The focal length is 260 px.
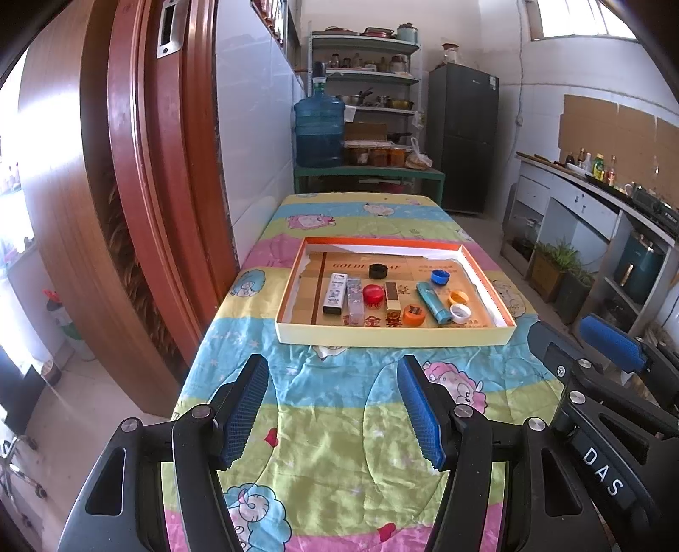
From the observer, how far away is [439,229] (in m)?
0.596

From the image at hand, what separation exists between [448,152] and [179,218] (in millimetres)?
2330

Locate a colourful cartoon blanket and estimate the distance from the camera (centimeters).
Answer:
[323, 425], 21.9 centimeters

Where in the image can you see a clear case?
[355,300]

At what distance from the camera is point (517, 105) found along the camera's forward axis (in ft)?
4.865

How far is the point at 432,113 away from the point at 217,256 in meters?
2.444

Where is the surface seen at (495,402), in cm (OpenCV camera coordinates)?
(17.2, 12.0, 22.4)

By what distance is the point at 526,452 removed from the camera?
50mm

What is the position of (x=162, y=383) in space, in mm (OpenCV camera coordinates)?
(-443, 237, 540)

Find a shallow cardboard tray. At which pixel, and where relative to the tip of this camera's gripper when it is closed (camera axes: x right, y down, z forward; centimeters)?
[395,338], offset (6.8, 1.8, 15.4)

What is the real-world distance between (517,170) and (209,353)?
2613mm

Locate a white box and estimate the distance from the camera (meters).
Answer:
(335, 293), 0.357 meters

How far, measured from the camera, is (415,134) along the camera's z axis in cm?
202.7

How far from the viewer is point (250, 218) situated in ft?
1.656

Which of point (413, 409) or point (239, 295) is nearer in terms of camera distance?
point (413, 409)

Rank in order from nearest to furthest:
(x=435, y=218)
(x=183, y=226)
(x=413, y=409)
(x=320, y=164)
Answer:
(x=413, y=409), (x=183, y=226), (x=435, y=218), (x=320, y=164)

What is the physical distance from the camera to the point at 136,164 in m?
0.241

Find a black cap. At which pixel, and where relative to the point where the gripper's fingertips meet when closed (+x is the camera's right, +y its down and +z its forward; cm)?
(378, 270), offset (6.9, -6.8, 27.6)

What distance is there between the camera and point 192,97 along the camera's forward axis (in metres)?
0.224

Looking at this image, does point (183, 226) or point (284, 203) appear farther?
point (284, 203)

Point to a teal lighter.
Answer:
(432, 302)

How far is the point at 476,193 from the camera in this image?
216.0 centimetres

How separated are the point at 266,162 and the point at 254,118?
0.501ft
